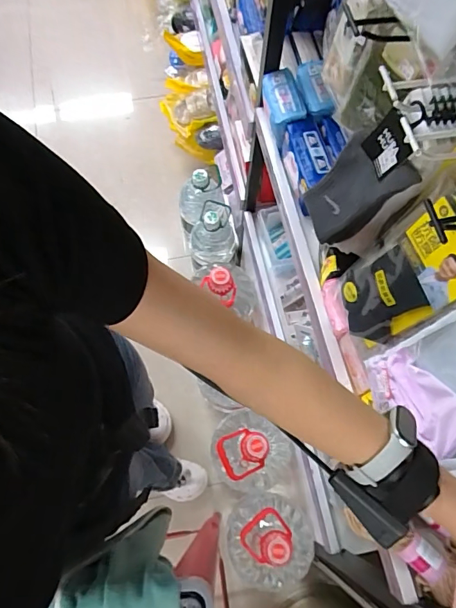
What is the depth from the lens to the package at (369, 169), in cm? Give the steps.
Edge pixels: (312, 224), (409, 145)
Real size parallel to the image plane ≈ 16.0 cm
Size in pixels = √((409 - 312)² + (224 - 145)²) = 125 px
Focal length ≈ 430 px
Distance from the camera = focal length · real size / size in pixels = 430 · 16.0 / 125 = 55.0 cm
